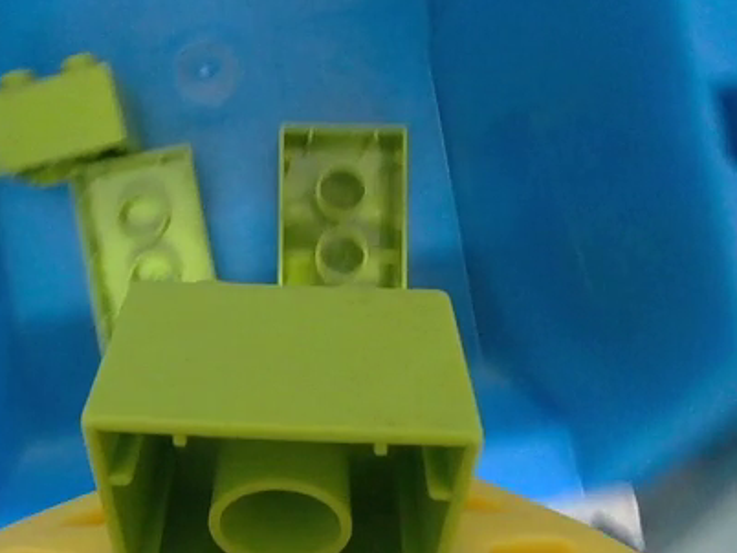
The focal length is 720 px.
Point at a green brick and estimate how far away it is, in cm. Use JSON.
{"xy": [285, 436], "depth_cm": 5.4}
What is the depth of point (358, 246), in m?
0.18
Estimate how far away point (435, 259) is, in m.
0.20
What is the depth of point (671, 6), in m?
0.10
